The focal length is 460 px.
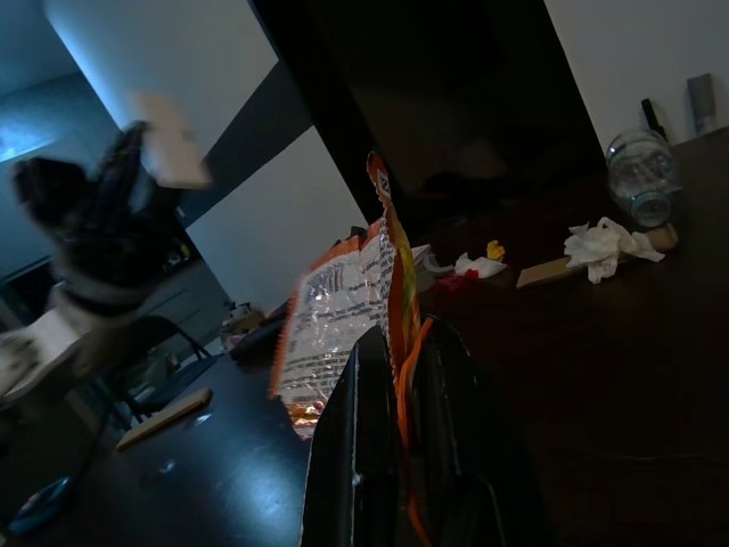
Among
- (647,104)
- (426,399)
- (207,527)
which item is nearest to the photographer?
(426,399)

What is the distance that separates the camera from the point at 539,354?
363mm

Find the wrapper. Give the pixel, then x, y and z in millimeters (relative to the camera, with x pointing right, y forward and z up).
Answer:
(341,312), at (-8, 144, -14)

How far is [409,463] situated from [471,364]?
21 millimetres

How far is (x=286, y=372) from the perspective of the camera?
152 millimetres

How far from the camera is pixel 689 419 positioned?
0.242 meters

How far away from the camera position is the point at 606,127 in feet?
2.754

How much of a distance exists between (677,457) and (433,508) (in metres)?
0.220

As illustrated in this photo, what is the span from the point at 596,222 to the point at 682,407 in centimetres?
32.3

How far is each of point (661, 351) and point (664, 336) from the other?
0.057 ft

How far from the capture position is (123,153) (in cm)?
28.1

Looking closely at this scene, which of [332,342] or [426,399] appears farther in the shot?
[332,342]

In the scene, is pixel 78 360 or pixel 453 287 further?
pixel 453 287

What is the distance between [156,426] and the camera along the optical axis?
685mm

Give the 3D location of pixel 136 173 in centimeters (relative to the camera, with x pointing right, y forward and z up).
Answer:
(-14.3, 28.4, 5.9)

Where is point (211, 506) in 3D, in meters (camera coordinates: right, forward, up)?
(-0.136, 0.400, -0.206)

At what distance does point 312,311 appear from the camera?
6.19 inches

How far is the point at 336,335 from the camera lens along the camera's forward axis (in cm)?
14.0
